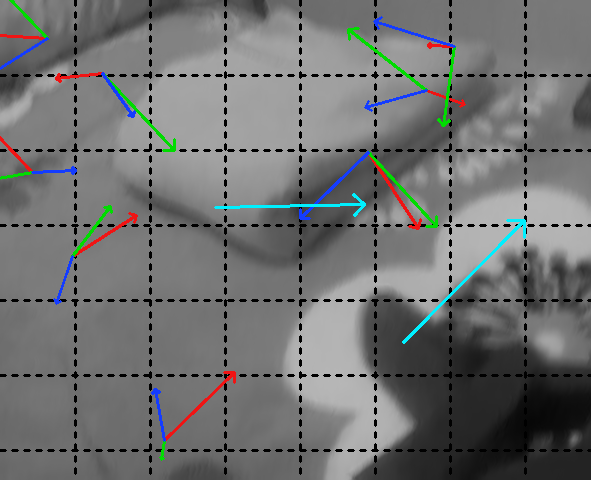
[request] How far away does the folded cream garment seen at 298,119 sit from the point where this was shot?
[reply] 17.7 in
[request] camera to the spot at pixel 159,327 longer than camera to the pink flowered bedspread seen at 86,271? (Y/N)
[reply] N
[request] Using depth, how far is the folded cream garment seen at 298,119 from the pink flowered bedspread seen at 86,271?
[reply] 7.1 in
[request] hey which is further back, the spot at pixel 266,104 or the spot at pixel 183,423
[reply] the spot at pixel 266,104
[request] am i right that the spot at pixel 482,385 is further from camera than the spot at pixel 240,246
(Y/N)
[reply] N
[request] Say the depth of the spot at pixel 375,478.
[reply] 2.7 in
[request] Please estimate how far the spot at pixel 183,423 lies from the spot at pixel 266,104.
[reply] 9.4 in
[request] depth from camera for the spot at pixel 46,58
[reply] 35.4 in
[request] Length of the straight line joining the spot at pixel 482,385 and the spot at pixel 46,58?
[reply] 36.7 in
